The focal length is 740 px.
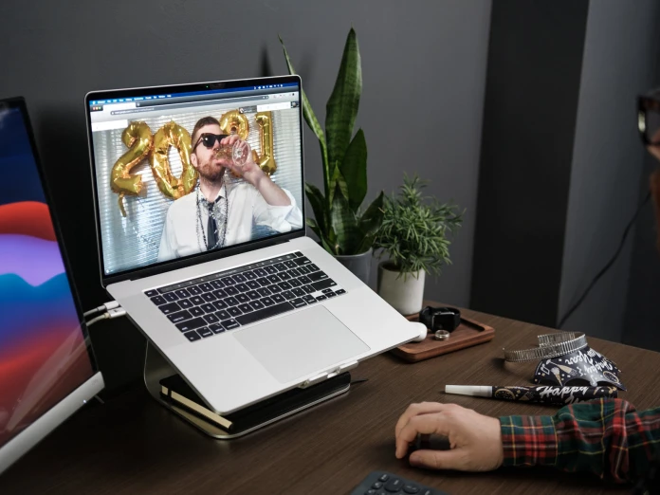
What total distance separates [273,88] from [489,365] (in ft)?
1.87

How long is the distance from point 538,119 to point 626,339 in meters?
1.05

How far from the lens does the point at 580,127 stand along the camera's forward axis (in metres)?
2.03

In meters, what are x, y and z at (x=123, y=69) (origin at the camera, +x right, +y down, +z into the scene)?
(-0.31, -0.27, 1.12)

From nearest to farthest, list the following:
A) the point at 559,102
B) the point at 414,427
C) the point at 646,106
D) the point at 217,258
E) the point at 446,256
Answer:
the point at 646,106
the point at 414,427
the point at 217,258
the point at 446,256
the point at 559,102

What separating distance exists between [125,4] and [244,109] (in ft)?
0.76

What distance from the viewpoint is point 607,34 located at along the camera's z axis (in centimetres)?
204

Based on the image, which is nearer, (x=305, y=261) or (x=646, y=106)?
(x=646, y=106)

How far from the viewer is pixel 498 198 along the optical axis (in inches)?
86.1

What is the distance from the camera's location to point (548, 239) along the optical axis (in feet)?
7.01

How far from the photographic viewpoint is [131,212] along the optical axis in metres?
1.02

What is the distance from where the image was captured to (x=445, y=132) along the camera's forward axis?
77.2 inches

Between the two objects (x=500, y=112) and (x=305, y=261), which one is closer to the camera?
(x=305, y=261)

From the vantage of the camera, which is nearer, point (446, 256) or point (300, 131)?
point (300, 131)

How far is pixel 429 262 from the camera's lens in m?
1.38

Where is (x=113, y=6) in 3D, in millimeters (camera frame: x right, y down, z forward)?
(-317, -353, 1084)

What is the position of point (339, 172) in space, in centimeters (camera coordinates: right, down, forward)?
(2, -14, 137)

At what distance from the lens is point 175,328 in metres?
1.00

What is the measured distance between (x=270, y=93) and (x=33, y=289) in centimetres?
51

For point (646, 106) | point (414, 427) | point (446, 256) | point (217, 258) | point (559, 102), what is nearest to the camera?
point (646, 106)

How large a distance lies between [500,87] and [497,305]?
0.65 metres

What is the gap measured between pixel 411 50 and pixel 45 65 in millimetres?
968

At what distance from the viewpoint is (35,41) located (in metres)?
0.99
